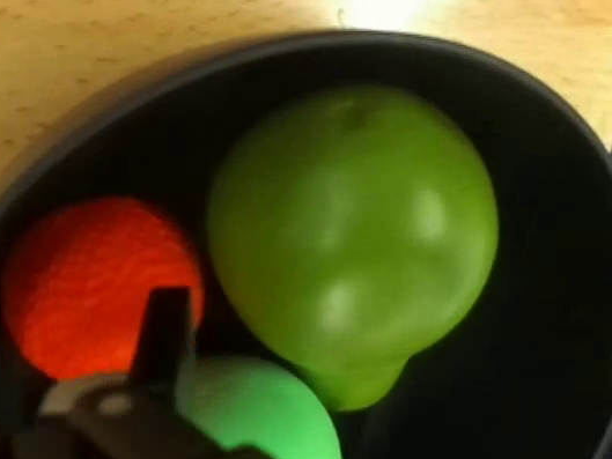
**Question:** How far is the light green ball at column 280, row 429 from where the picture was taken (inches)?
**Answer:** Approx. 8.0 inches.

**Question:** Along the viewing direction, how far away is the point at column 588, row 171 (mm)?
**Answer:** Approx. 192 millimetres.

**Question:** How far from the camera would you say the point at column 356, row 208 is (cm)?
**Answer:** Approx. 17.9 centimetres.

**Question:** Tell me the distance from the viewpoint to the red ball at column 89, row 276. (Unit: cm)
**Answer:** Approx. 18.1 centimetres.

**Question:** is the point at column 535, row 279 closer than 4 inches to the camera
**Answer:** Nope.

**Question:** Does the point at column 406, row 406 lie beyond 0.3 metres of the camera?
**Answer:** Nope.

